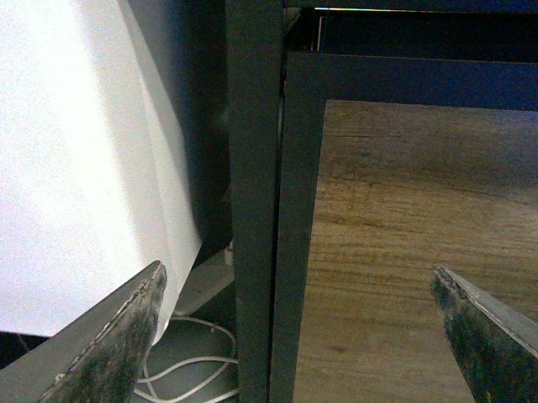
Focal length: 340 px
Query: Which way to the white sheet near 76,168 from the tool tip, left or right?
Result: Left!
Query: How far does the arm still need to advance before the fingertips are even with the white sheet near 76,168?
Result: Approximately 9.0 cm.
